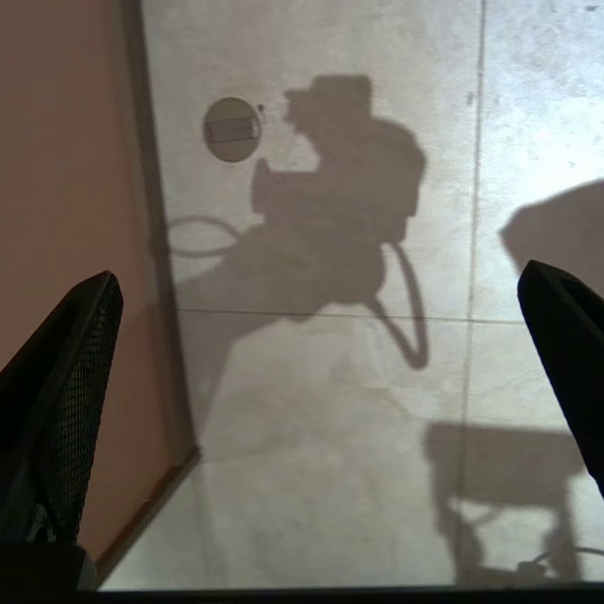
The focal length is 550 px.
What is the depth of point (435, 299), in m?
0.508
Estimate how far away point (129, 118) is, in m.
0.503
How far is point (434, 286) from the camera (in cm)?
50.5
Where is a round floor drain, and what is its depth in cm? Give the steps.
Location: (231, 122)
Endpoints: (232, 97), (232, 161)
Size in pixels = 161 - 97 = 64 px
Actual size ~ 5.8 cm
Distance from the camera = focal length * actual size / size in pixels = 550 * 5.8 / 64 = 49.8 cm
